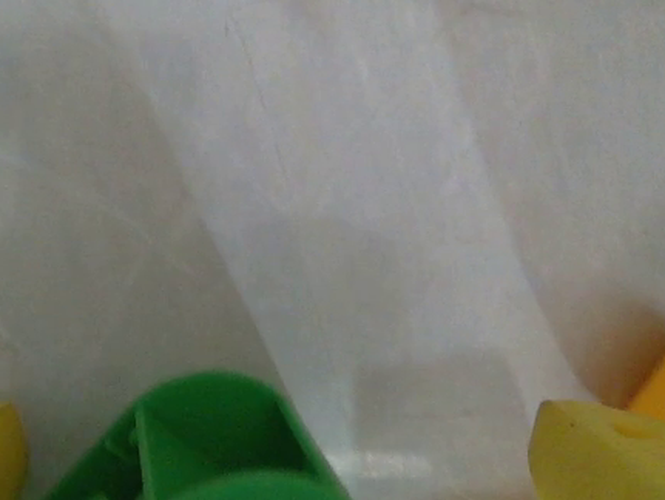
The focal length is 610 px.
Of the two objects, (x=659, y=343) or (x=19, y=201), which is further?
(x=659, y=343)

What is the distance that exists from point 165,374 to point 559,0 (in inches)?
3.75

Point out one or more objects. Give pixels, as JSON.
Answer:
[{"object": "green lego", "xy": [192, 482]}]

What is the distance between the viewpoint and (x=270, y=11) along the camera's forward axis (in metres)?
0.092

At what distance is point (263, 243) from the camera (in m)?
0.100

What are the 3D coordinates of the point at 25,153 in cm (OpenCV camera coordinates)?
(-4.5, -1.4, 8.4)

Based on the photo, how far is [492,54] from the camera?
0.108 metres

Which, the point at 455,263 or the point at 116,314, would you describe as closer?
the point at 116,314

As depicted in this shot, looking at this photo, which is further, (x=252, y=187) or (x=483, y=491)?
(x=483, y=491)

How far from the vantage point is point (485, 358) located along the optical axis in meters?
0.122

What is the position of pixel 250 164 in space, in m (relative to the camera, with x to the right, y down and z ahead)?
(-0.013, -0.014, 0.097)

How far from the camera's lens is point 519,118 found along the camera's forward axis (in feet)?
0.369

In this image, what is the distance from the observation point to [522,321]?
12.3 centimetres

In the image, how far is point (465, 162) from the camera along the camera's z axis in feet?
0.363

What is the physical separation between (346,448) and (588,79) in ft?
0.270

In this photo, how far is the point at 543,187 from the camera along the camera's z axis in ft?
0.387

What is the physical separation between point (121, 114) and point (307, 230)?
36 mm

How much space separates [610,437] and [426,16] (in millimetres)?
69
